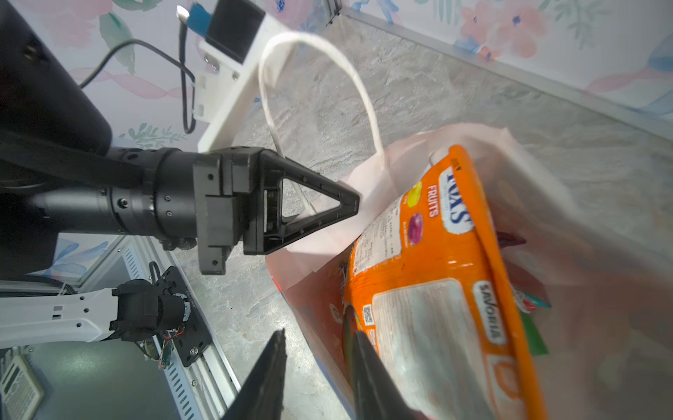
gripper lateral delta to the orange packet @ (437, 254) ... right by 0.060 m
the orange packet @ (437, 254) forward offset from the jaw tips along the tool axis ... 0.033 m
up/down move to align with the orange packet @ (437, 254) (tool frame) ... up by 0.016 m
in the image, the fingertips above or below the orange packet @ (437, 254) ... below
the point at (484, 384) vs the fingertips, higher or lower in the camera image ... lower
